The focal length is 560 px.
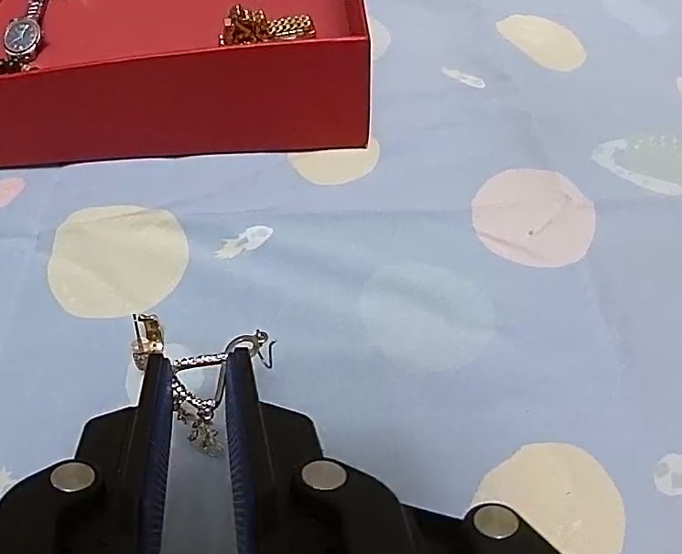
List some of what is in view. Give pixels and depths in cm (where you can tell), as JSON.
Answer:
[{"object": "watch", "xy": [22, 35], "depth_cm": 25.3}, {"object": "gold chain", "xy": [270, 27]}]

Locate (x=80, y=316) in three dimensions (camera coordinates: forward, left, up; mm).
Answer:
(172, 85, -14)

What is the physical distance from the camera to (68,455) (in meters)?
0.145

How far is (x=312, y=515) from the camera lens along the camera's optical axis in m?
0.078

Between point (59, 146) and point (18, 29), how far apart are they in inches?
4.59

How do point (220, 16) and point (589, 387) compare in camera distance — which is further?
point (220, 16)

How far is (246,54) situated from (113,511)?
0.146 metres

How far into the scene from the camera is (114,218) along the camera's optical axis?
19.5 centimetres

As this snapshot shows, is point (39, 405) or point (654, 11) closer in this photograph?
point (39, 405)

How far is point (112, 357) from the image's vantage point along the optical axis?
164mm

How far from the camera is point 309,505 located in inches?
3.07

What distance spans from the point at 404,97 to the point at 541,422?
142 mm

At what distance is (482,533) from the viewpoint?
7.4 cm

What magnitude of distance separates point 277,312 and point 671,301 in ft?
0.450

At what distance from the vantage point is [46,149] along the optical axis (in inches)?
7.98

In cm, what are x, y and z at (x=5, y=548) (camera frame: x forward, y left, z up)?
(5.7, 4.0, -3.7)

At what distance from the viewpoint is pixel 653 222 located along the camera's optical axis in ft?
0.629

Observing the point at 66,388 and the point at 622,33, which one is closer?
the point at 66,388
